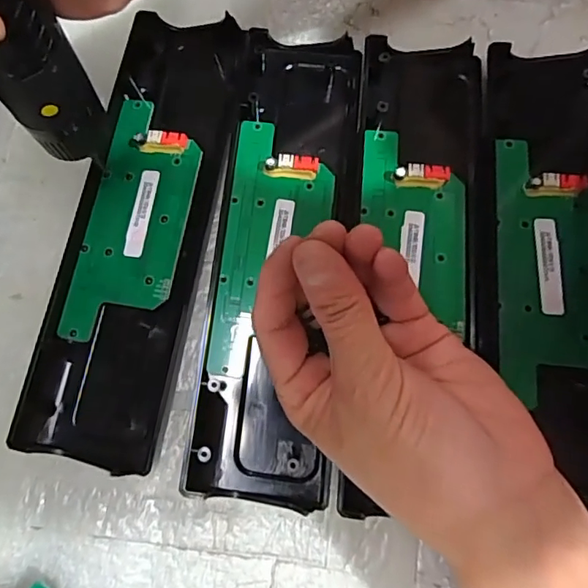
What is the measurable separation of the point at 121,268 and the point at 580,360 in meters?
0.23

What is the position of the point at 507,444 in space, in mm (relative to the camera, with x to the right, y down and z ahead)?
(69, 48, 183)

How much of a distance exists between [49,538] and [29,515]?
0.01m

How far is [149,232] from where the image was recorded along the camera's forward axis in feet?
0.88

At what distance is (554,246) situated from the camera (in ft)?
0.90

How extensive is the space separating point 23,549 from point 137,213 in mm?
173

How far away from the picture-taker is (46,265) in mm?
271

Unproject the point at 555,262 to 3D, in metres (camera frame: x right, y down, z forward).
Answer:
(0.130, -0.018, 0.274)

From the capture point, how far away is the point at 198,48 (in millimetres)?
293

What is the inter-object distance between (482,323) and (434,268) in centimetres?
3.5

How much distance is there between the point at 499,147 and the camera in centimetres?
28.6

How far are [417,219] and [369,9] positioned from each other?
143mm

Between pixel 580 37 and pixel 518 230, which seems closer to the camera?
pixel 518 230

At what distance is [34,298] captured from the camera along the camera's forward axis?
0.881ft

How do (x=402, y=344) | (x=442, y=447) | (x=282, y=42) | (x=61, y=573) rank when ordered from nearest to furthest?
(x=442, y=447) < (x=402, y=344) < (x=61, y=573) < (x=282, y=42)

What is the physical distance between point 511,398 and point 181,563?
0.17 m

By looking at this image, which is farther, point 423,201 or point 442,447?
point 423,201

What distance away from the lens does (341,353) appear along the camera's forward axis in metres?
0.18

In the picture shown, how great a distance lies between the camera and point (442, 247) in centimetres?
27.5

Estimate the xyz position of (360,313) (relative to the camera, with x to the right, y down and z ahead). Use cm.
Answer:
(2.1, 0.5, 17.5)

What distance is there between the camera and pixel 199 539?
10.02 inches

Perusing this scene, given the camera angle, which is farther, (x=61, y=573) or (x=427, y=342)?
(x=61, y=573)

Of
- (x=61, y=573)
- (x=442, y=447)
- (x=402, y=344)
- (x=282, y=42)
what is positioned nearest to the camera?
(x=442, y=447)
